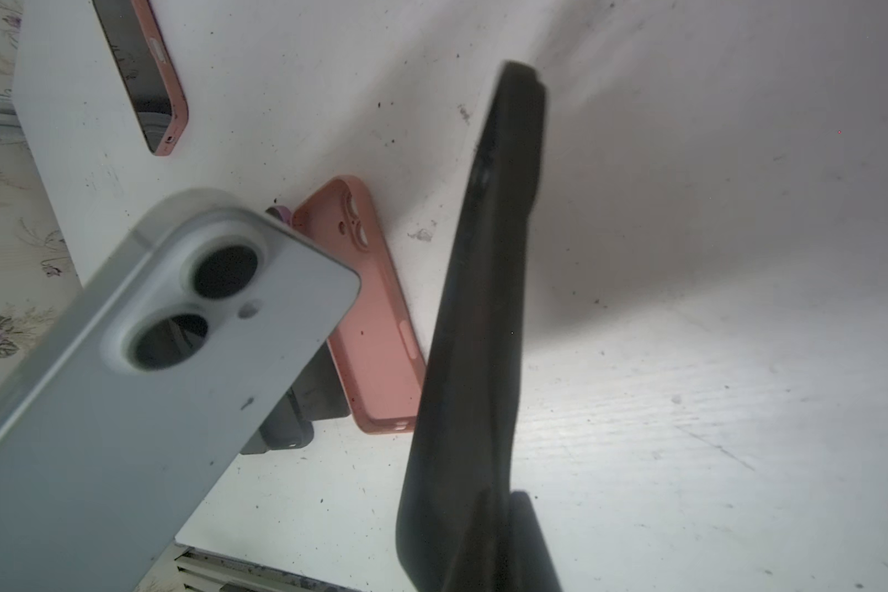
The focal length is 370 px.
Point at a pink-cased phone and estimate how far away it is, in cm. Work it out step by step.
Pixel: (375, 348)
Opposite edges: (322, 186), (401, 431)
Span in pixels = √((401 - 322)² + (431 - 186)²) = 257 px
Real span ≈ 15.5 cm
Distance = focal length · real span / span in pixels = 370 · 15.5 / 257 = 22.3 cm
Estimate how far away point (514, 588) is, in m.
0.06
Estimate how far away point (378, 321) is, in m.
0.23
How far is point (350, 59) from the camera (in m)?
0.21
